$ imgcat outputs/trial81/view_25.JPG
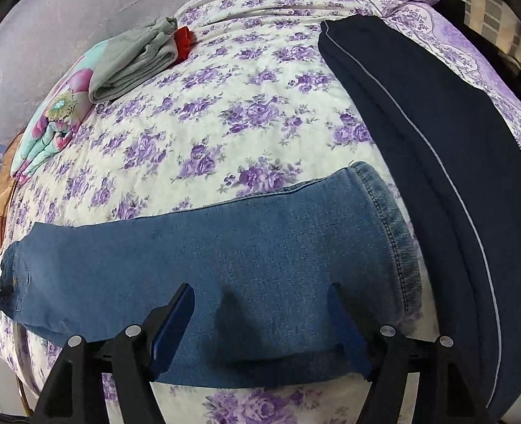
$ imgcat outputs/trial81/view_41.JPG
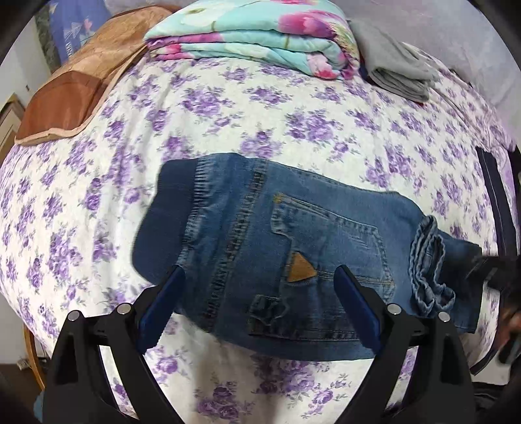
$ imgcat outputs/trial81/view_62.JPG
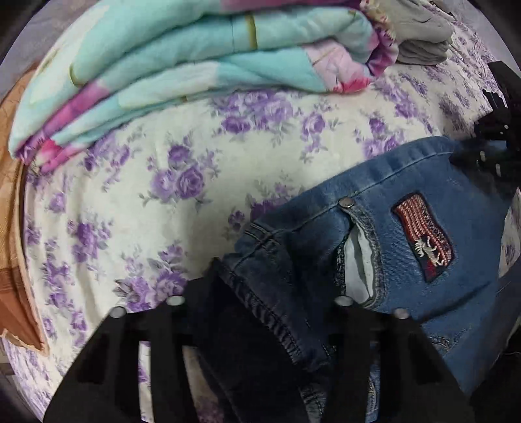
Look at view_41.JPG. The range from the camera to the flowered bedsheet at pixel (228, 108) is 10 inches.
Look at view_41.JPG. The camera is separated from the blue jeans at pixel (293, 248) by 6 inches.
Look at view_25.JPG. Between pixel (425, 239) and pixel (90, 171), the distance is 18 inches.
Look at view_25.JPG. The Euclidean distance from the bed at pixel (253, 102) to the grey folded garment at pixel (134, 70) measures 14 inches.
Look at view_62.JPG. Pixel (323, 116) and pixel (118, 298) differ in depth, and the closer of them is pixel (118, 298).
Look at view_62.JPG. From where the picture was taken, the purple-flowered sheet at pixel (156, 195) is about 5 inches away.
